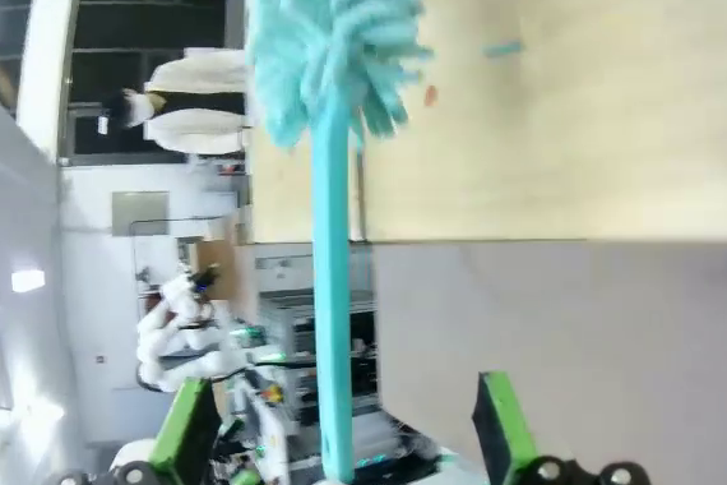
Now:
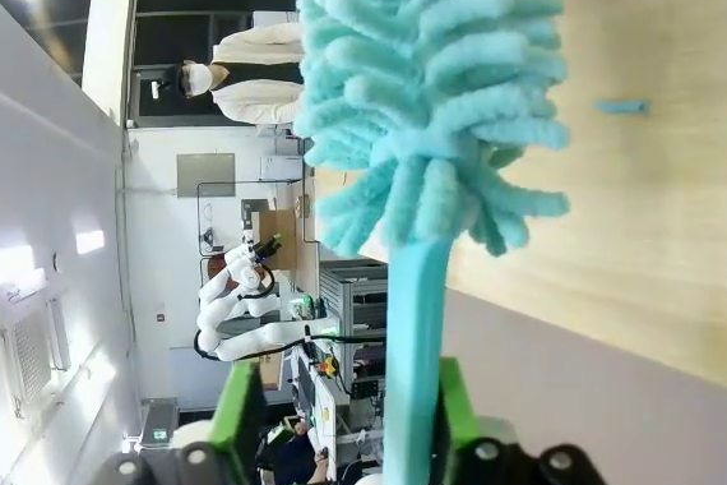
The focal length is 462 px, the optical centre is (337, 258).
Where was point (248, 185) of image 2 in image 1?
[182, 223]
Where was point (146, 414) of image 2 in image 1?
[91, 457]
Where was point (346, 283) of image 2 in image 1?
[285, 309]
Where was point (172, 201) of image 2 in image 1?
[107, 239]
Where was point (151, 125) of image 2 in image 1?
[85, 163]
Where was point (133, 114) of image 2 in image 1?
[68, 152]
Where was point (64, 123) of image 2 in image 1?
[2, 159]
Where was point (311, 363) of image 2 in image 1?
[255, 393]
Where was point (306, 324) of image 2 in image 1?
[248, 352]
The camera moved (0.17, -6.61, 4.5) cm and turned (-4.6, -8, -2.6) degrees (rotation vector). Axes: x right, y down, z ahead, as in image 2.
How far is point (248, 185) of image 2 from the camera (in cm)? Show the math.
Match in image 1: (182, 223)
Lens distortion: small
Without the rotation = (182, 223) rotated by (4.6, 8, 2.6) degrees = (252, 182)
Disparity in x = 252 - 248 = 4 px, too small to triangulate
Estimated depth: about 635.7 cm
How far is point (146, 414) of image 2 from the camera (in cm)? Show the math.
Match in image 1: (91, 457)
Lens distortion: too large to triangulate
Estimated depth: about 657.8 cm
